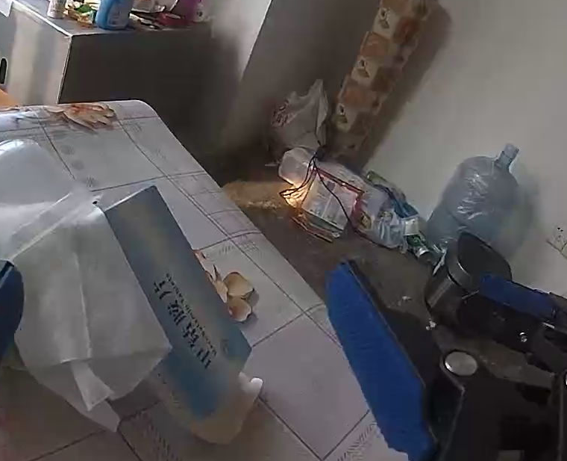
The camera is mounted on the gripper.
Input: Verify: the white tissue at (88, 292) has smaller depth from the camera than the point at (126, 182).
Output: Yep
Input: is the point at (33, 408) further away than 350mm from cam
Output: Nope
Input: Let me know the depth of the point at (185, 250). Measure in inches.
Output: 10.8
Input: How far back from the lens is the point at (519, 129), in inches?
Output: 60.5
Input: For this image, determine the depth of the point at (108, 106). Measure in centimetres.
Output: 50.1
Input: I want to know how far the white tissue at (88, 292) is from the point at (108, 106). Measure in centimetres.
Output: 36.8
